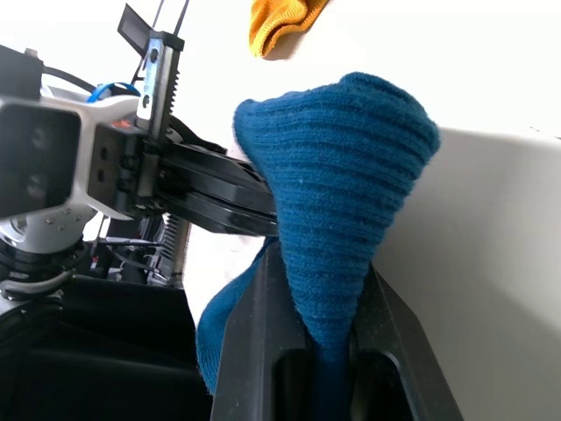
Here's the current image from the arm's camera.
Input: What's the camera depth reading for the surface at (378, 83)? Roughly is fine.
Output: approximately 0.06 meters
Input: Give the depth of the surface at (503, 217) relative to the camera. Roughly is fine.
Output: approximately 0.08 meters
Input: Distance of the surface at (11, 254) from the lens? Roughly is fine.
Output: approximately 0.25 meters
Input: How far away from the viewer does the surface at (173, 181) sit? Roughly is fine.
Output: approximately 0.15 meters
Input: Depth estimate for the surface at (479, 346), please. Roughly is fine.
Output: approximately 0.08 meters
